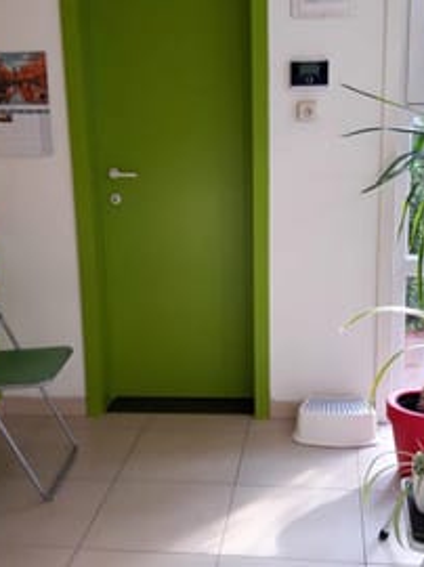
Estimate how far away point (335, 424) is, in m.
3.353
